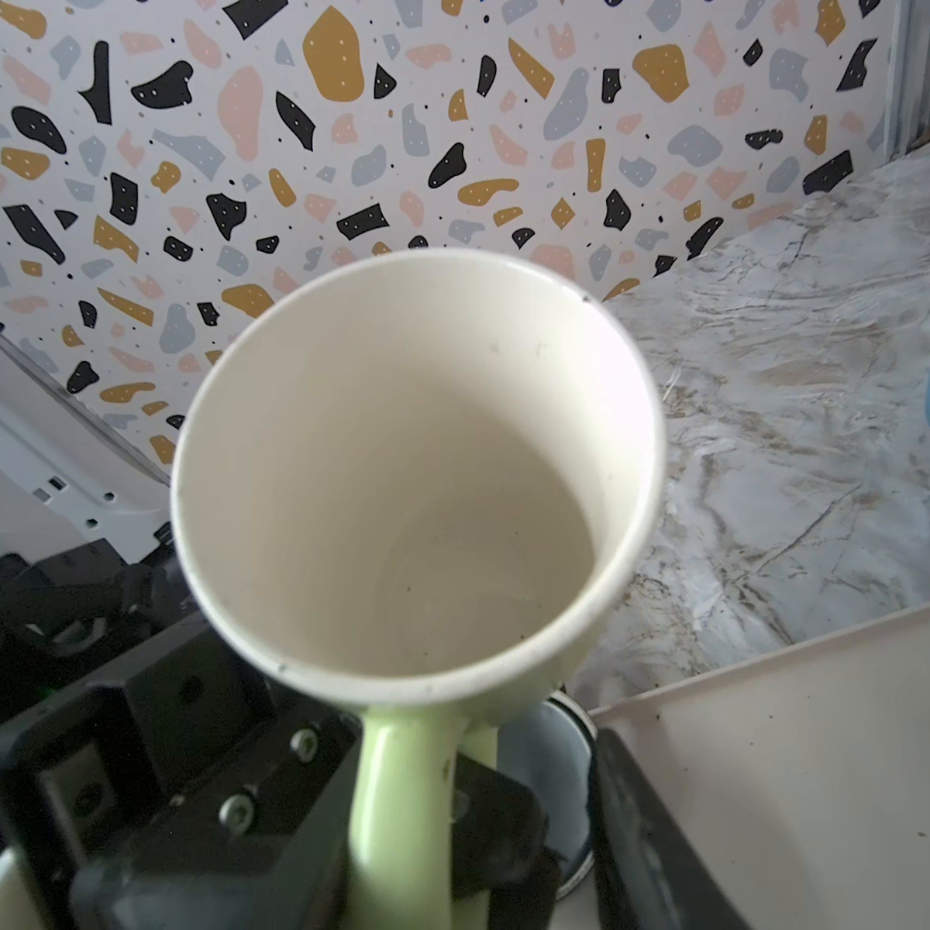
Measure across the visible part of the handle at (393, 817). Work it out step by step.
Real size: about 1.4 cm
Edge pixels: (350, 817), (452, 819)
Apparent size = sqrt((452 - 350)^2 + (819 - 817)^2) = 102 px
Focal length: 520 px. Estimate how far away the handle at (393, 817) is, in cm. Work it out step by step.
Distance = focal length * real size / apparent size = 520 * 1.4 / 102 = 7.1 cm
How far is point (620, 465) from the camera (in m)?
0.095
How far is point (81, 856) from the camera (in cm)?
10.7
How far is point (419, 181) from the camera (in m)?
0.563
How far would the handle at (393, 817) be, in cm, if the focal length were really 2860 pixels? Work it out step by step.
Distance = focal length * real size / apparent size = 2860 * 1.4 / 102 = 39.3 cm
